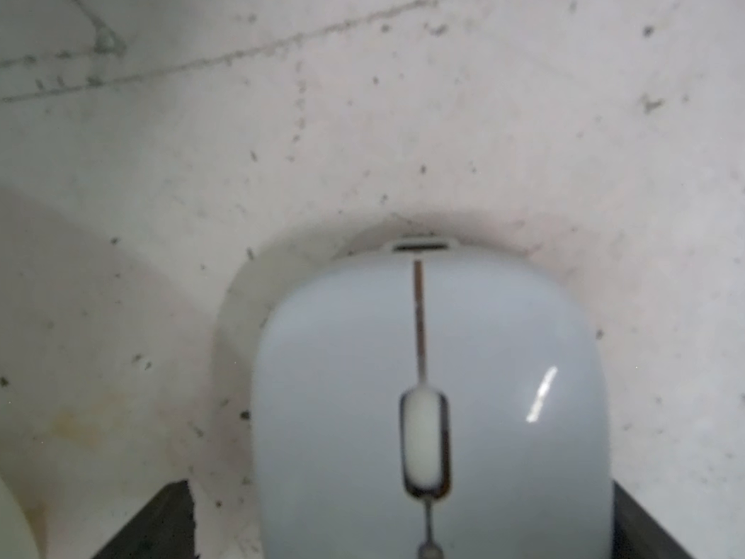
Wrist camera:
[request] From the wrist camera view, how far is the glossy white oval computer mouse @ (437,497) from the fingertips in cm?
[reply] 3.1
